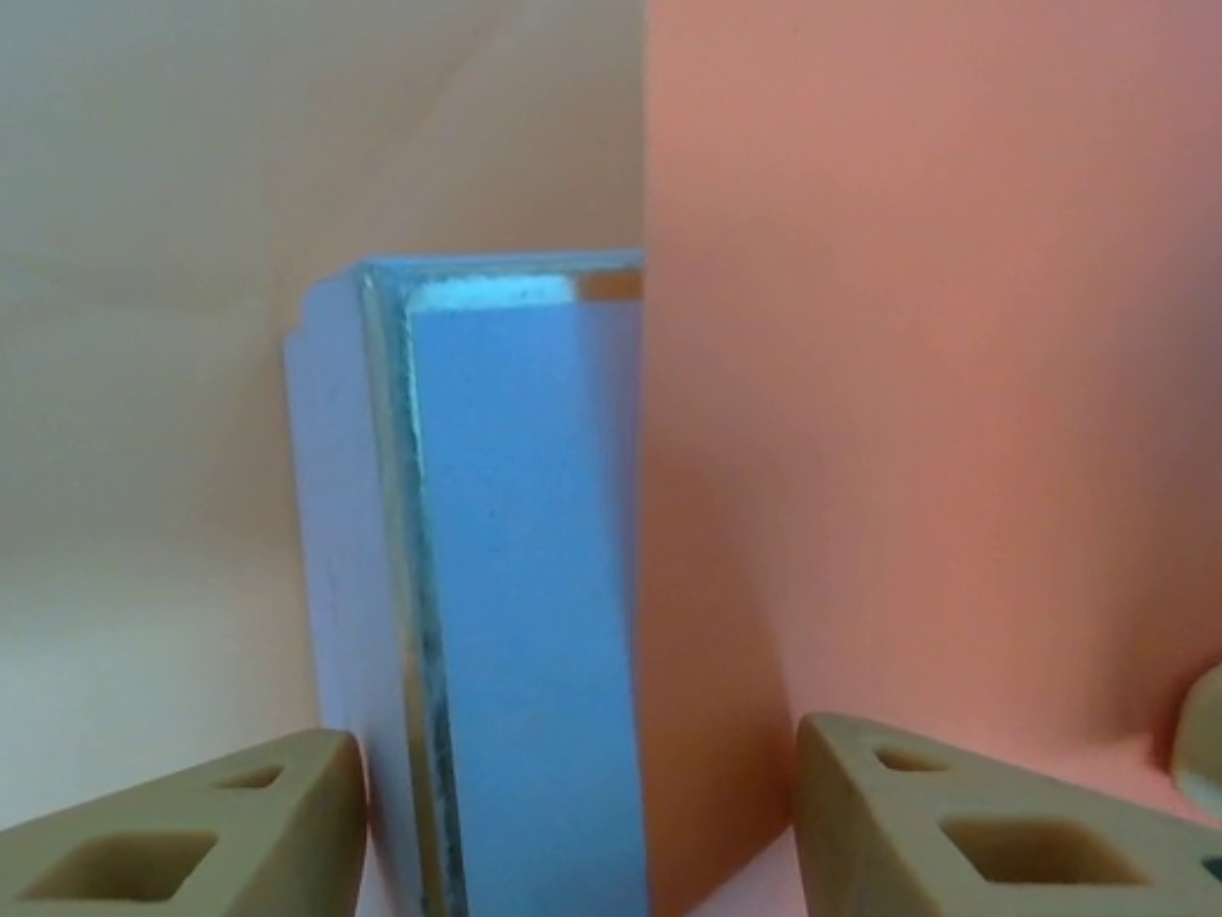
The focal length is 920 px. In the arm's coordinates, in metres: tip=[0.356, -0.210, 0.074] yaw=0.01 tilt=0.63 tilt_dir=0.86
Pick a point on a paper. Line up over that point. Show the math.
Paper: at (130, 102)
Spot straight below the gripper: (569, 761)
Error right in the picture ≈ -0.042 m
Error up in the picture ≈ 0.079 m
Picture right, in the arm's axes = (cos(yaw), sin(yaw)) = (cos(0.01), sin(0.01)) = (1.000, 0.010)
Picture up, in the arm's axes = (-sin(yaw), cos(yaw)) = (-0.010, 1.000)
Move = error right · picture right + error up · picture up = -0.042 · (1.000, 0.010) + 0.079 · (-0.010, 1.000) = (-0.043, 0.079) m
Target = tip + move = (0.356, -0.210) + (-0.043, 0.079) = (0.313, -0.131) m
Distance to move = √((-0.043)² + 0.079²) = 0.090 m
Already lined up (within 0.02 m)? 0.090 ≥ 0.02, so no
